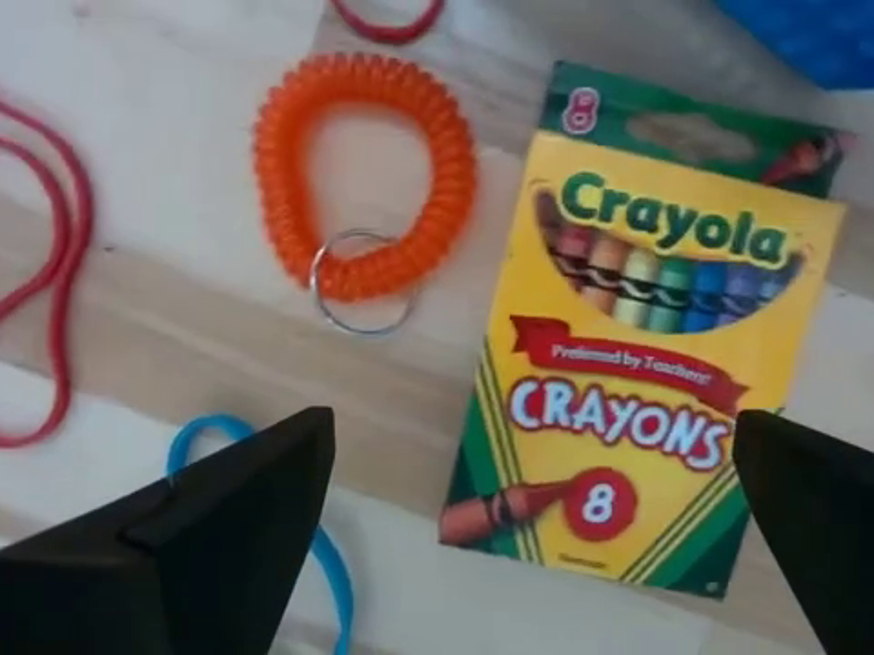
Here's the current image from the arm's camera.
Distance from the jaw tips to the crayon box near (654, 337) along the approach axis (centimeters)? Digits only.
2.9

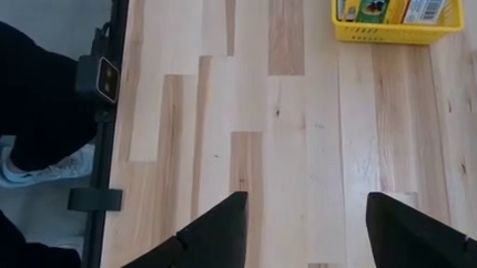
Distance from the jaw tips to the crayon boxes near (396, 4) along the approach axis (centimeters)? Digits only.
35.1

